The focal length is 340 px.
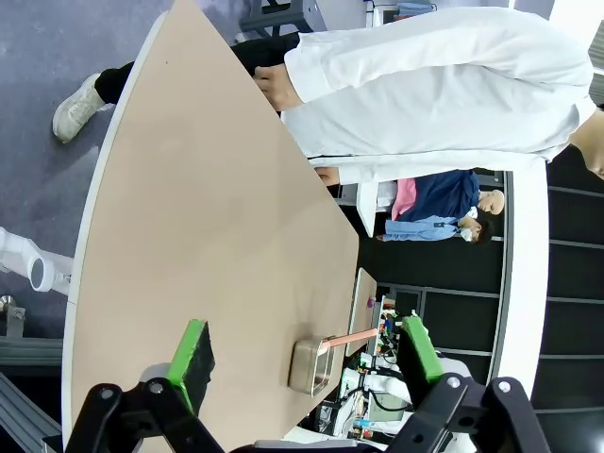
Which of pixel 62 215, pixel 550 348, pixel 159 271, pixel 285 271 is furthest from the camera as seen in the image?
pixel 550 348

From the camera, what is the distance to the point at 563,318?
141.41 inches

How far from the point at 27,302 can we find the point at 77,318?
0.924 meters

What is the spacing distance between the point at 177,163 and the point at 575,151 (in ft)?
18.073

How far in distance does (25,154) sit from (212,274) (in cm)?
88.5

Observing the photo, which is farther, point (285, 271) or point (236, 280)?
point (285, 271)

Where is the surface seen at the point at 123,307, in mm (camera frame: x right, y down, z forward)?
(-147, 62, 253)

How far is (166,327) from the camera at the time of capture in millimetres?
307

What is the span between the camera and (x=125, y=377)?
25.3cm

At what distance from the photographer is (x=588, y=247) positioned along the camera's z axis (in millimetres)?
3590

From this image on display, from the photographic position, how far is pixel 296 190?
2.025 ft

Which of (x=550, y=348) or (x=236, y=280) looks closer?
(x=236, y=280)

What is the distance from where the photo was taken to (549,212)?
12.611 feet

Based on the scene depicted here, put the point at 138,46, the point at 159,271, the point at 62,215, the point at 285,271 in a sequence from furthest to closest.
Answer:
1. the point at 138,46
2. the point at 62,215
3. the point at 285,271
4. the point at 159,271

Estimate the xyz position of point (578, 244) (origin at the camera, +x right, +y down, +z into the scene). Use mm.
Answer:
(3835, 180, 3644)

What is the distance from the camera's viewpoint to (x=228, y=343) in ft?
1.397

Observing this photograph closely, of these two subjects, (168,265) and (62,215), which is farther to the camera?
(62,215)

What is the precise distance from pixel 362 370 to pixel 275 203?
92.05 inches

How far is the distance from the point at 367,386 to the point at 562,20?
4308 millimetres

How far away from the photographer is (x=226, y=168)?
15.29 inches

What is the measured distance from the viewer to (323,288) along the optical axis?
2.860ft

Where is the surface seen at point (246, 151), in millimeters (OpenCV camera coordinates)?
(-71, -104, 432)

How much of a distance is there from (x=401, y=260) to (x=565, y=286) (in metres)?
2.437
